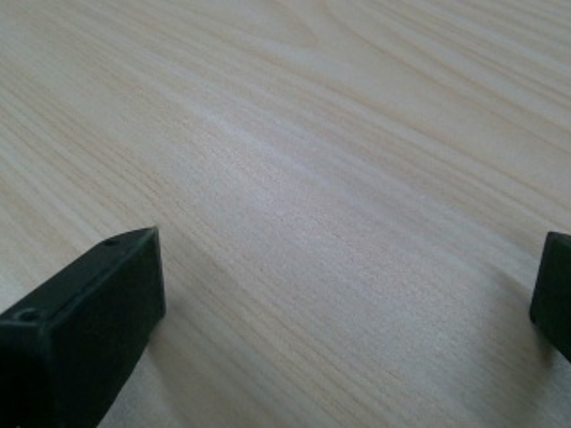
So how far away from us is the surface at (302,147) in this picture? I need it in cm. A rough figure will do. 12 cm
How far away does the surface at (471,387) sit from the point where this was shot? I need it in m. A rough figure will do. 0.09 m
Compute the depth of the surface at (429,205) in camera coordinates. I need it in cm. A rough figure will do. 11 cm
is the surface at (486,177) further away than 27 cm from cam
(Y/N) N
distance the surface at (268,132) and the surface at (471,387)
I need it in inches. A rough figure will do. 4 in
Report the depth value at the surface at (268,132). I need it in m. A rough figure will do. 0.13 m
